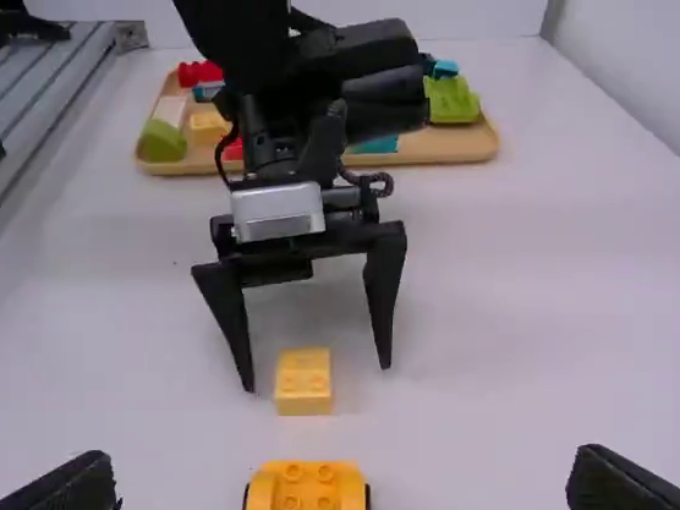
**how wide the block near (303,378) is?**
3.1 centimetres

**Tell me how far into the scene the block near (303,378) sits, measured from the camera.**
28.1 centimetres

